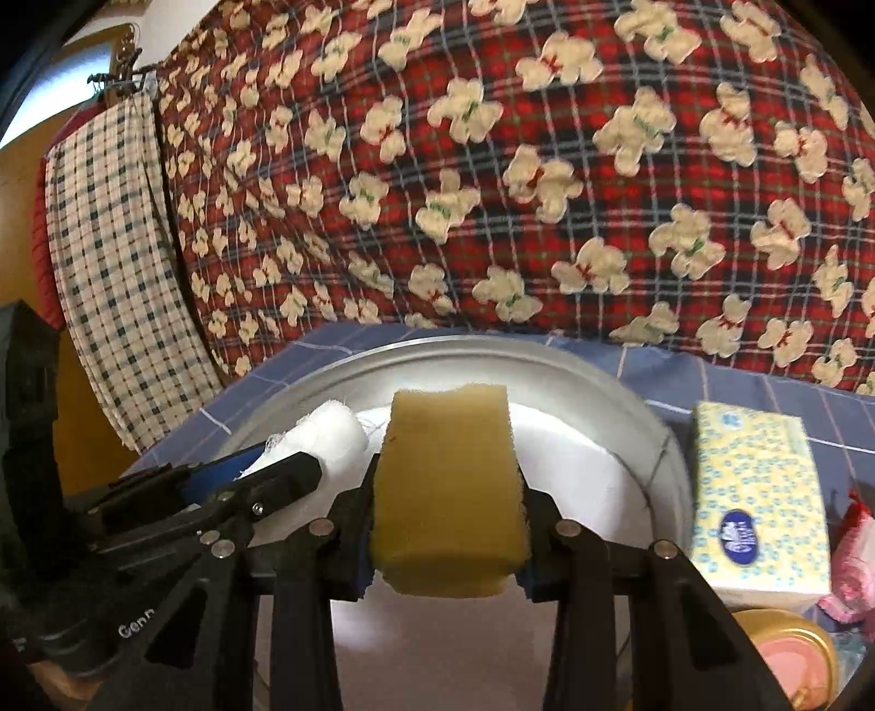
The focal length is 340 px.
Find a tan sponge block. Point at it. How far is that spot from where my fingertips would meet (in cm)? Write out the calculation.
Where the fingertips would meet: pixel (444, 469), depth ≈ 12.9 cm
Tan sponge block: pixel (451, 531), depth ≈ 7.5 cm
Forward = object depth - fingertip depth = 7.5 - 12.9 = -5.4 cm
Right of the fingertips ≈ 0.1 cm
Down from the fingertips ≈ 0.1 cm
Total distance = √(forward² + right² + down²) = √((-5.4)² + 0.1² + 0.1²) = 5.4 cm
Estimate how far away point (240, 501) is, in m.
0.100
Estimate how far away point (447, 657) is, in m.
0.116
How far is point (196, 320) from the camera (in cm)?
71.4
